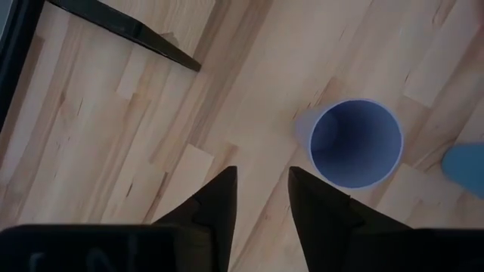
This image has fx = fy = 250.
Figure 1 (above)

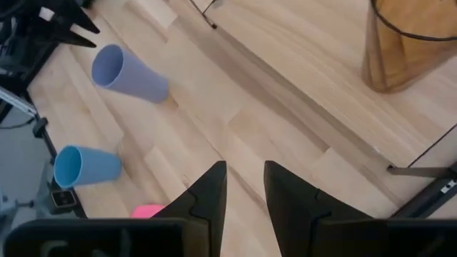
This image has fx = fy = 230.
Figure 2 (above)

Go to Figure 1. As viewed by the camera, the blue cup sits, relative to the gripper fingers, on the right.
